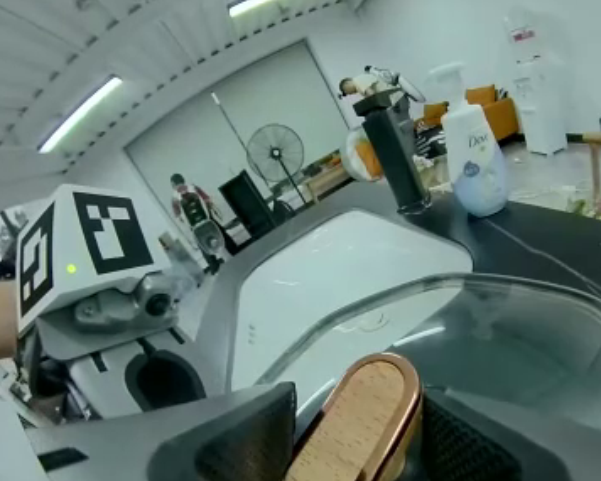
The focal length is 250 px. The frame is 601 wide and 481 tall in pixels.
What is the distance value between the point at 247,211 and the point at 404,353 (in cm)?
310.6

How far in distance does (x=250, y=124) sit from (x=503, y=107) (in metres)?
3.480

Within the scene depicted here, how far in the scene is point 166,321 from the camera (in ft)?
0.569

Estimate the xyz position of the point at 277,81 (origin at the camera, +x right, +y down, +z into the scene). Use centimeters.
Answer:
(-43.8, -247.2, 374.9)

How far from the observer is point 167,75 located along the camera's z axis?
10.880 ft

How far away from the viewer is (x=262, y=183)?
3.923 m

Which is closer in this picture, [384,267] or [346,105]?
[384,267]

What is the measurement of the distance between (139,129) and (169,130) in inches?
19.45

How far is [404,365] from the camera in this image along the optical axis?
3.83 inches

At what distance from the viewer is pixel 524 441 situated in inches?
1.55

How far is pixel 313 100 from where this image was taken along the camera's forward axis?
3.880m

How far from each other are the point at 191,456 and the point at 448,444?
8.5 cm

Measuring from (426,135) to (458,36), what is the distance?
1291 millimetres

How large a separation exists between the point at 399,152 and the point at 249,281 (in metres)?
0.384

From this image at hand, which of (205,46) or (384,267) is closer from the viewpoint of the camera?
(384,267)

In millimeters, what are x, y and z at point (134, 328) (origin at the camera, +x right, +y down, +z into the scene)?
(-109, 53, 151)

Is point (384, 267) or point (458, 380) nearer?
point (458, 380)

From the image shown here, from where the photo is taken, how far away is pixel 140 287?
156mm

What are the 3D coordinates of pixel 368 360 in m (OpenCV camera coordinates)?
(0.030, 0.056, 0.106)

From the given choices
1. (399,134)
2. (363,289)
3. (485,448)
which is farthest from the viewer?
(399,134)

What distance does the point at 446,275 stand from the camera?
0.196 metres

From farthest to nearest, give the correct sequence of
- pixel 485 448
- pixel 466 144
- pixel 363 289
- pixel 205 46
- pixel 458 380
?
pixel 205 46 → pixel 363 289 → pixel 466 144 → pixel 458 380 → pixel 485 448

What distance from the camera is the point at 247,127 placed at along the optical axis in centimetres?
392.7
